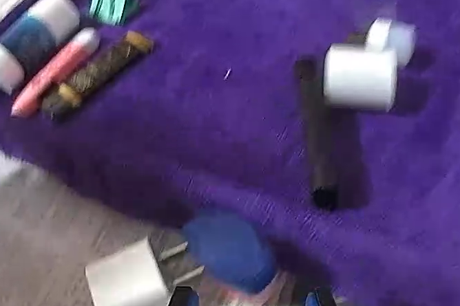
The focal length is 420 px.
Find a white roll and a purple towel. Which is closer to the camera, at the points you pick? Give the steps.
White roll: at (359, 79), depth ≈ 18.2 cm
Purple towel: at (199, 129), depth ≈ 20.9 cm
Depths: 18.2 < 20.9
Closer: white roll
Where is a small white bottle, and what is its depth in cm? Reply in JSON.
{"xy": [30, 42], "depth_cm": 24.7}
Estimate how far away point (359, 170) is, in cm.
18.2
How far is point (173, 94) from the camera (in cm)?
22.6
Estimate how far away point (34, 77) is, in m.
0.263
